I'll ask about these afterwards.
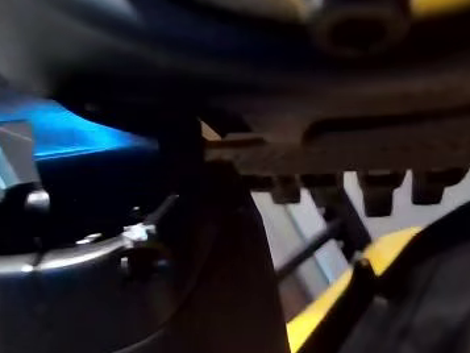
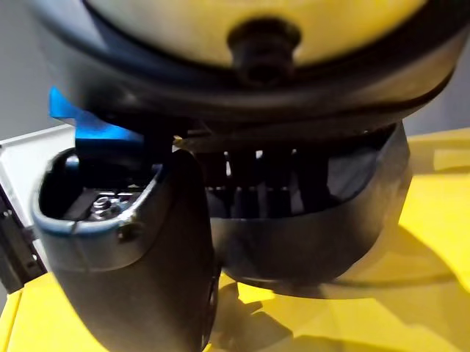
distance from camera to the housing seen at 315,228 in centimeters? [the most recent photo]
10.4 centimeters
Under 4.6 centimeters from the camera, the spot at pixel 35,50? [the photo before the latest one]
no
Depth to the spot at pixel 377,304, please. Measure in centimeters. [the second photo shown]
9.0 centimeters
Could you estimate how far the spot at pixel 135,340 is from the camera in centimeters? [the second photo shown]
6.4 centimeters
